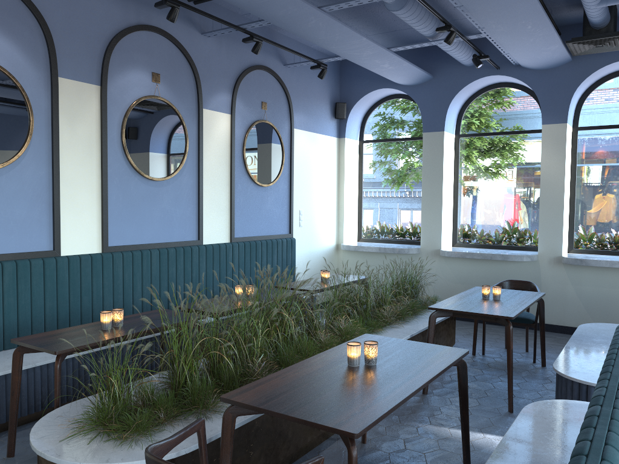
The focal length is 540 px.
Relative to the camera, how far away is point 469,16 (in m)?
5.28

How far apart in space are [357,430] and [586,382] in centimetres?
230

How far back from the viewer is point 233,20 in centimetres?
637

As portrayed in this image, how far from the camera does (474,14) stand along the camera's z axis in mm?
5059

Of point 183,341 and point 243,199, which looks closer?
point 183,341

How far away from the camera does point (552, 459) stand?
8.17 ft

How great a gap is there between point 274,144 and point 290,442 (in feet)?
15.0

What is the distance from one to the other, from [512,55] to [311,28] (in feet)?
8.84

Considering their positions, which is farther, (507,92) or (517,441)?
(507,92)

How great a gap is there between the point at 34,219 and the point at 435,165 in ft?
17.4

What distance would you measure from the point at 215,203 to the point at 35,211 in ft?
7.06

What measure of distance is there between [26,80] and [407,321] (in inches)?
157

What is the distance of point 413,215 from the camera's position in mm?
8455

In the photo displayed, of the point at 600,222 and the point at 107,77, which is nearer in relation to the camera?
the point at 107,77

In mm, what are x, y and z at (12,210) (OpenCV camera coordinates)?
(-2368, -171, 4281)

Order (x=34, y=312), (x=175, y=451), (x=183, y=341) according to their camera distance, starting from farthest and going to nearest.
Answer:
(x=34, y=312) → (x=183, y=341) → (x=175, y=451)

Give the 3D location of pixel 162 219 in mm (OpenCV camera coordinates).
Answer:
(-1526, -129, 5579)

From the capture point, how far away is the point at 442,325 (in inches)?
219

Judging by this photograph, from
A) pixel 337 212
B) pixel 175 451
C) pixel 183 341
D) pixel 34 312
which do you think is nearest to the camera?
pixel 175 451

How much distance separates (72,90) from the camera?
468cm

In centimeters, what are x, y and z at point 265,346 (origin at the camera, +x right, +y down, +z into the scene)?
(-31, 80, 375)

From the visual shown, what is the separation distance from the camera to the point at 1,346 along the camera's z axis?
417 cm

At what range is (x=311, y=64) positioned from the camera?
7817mm
